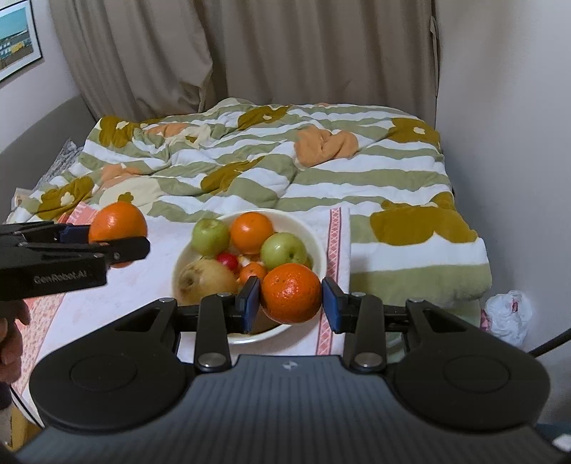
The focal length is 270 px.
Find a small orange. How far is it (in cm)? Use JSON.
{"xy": [290, 287], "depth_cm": 12.5}
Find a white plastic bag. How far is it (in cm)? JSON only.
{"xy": [508, 311], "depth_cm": 44.8}
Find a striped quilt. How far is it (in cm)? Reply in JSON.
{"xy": [228, 158], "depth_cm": 92.6}
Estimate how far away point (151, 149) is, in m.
1.014
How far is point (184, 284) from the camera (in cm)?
27.1
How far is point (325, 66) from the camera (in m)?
1.158
